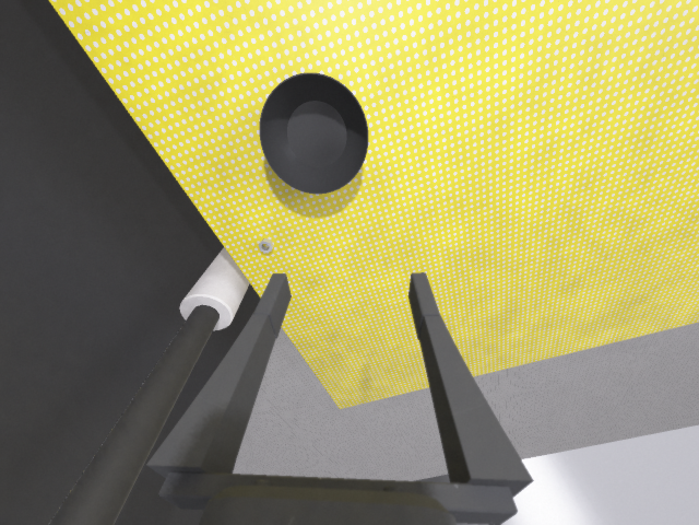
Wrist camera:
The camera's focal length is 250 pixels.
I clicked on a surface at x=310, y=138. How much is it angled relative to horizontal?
0 deg

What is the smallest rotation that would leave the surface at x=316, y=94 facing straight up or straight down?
48 deg

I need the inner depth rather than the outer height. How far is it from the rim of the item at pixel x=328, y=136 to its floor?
48mm

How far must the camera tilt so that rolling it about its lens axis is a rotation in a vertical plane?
58 deg

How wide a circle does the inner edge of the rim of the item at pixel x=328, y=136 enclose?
119mm

